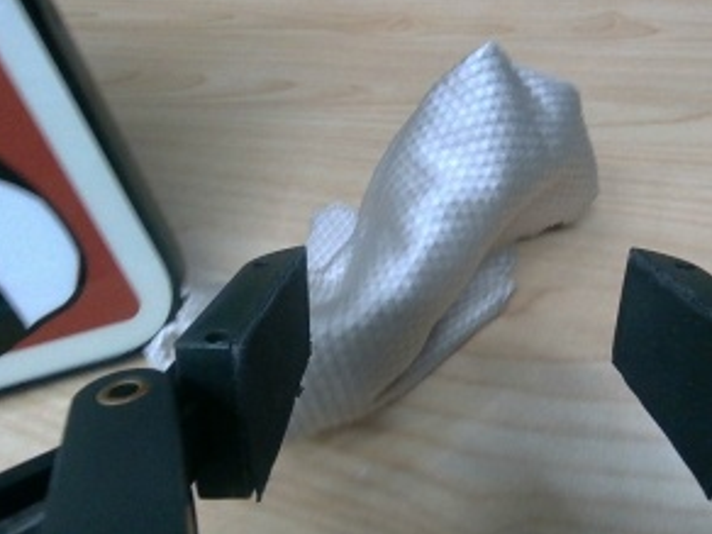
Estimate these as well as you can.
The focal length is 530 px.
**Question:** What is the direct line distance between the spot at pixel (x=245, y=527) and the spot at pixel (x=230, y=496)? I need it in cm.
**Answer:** 7.0 cm.

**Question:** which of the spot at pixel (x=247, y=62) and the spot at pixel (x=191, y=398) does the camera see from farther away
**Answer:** The spot at pixel (x=247, y=62).

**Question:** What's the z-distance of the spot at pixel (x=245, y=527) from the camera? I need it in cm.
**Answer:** 13.5 cm.

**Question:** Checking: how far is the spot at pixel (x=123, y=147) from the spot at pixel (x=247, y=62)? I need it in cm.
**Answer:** 14.6 cm.

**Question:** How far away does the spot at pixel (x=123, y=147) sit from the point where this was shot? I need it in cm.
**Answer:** 15.0 cm.

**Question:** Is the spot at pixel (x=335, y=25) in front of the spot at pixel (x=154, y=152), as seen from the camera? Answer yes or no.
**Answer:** No.

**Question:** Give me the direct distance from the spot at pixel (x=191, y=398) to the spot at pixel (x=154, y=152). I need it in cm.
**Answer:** 19.4 cm.

